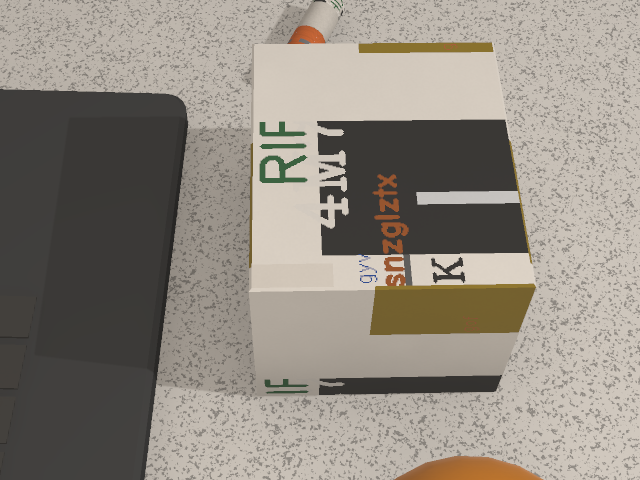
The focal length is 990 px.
For this image, is the camera closer to the point at 238,343 or not, when compared with the box located at 383,220? Yes or no?
No.
Please verify whether the lens is less than 50 centimetres from the point at 58,199. Yes or no?
Yes.
Please compute the straight-line distance between the point at 377,217 and the box located at 383,220. Use cm.
0.2
Depth reading at the point at 131,153? Use cm.
38.2
What's the z-distance of the point at 400,159 from the camera? Use cm.
30.7
depth of the point at 455,461
Use cm.
27.0
how far away is the point at 137,381 from the camera in this shot
Use cm.
32.8
